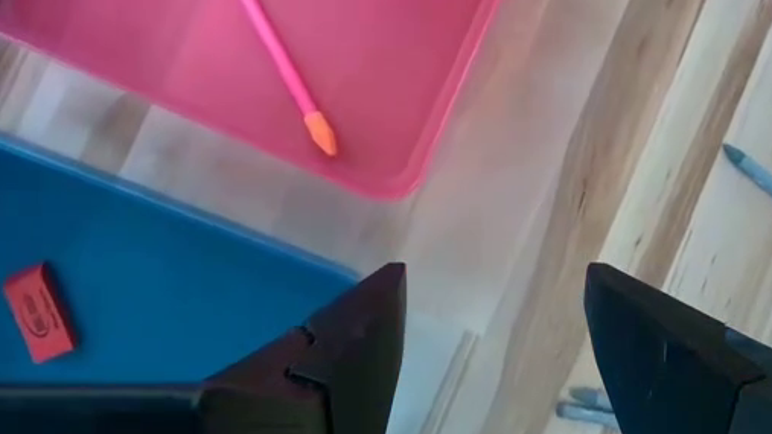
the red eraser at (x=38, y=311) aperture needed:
23 millimetres
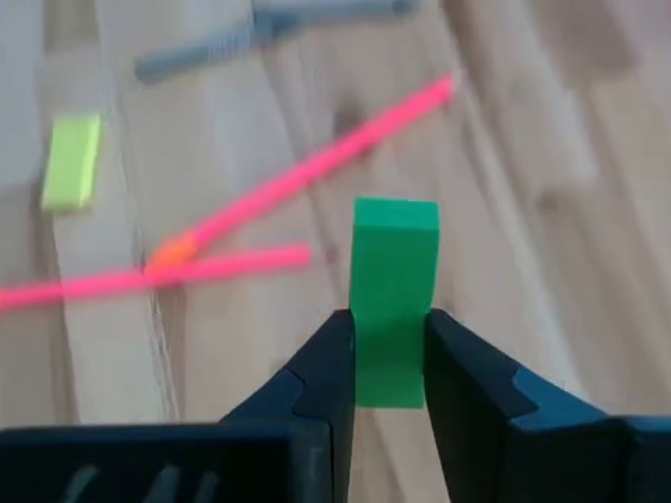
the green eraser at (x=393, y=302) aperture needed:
18 millimetres
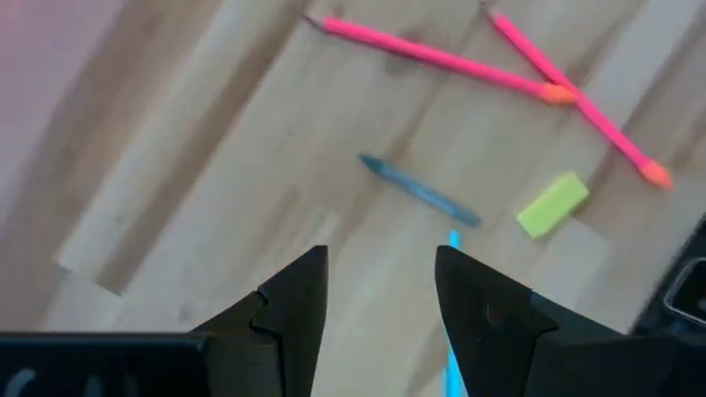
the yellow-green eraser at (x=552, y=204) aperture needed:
24 millimetres
